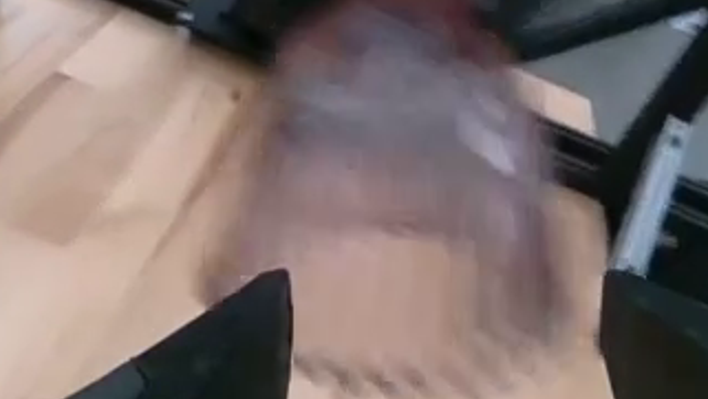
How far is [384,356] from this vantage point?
0.357 feet

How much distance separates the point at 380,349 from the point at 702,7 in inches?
20.86

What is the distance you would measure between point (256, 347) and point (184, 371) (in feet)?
0.045

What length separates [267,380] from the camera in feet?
0.305

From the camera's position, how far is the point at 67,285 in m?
0.423

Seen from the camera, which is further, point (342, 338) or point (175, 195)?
point (175, 195)

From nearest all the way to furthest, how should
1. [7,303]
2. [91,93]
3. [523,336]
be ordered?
1. [523,336]
2. [7,303]
3. [91,93]

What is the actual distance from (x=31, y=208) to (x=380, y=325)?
15.73 inches

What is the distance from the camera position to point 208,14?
2.076ft

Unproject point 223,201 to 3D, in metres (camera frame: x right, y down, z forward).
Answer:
(-0.091, 0.001, 0.511)

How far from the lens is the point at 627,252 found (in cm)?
59.4

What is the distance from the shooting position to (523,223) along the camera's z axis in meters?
0.109

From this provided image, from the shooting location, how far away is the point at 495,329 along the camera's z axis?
10.7 cm

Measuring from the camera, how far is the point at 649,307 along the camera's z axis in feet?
0.291

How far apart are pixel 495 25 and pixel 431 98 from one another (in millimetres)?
15

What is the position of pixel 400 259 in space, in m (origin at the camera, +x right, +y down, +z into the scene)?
(0.007, 0.009, 0.113)

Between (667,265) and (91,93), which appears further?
(667,265)
